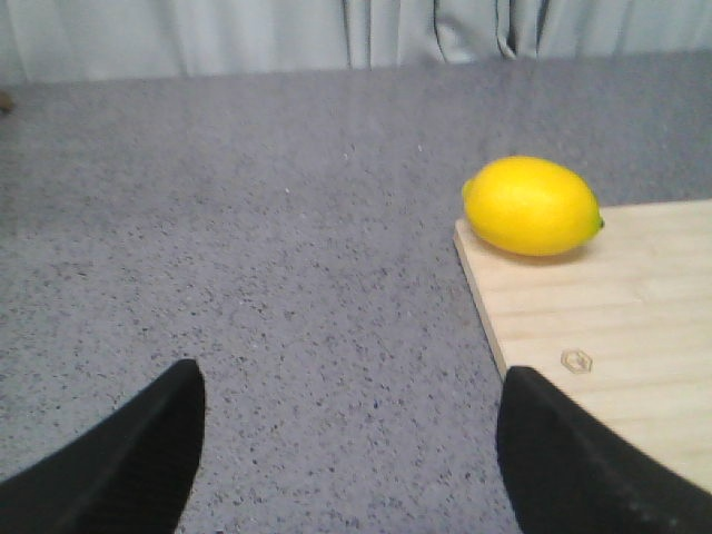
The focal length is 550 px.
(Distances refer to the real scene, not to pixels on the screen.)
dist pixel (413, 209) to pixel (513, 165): 11 centimetres.
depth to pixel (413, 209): 45 centimetres.
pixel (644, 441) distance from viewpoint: 28 centimetres.
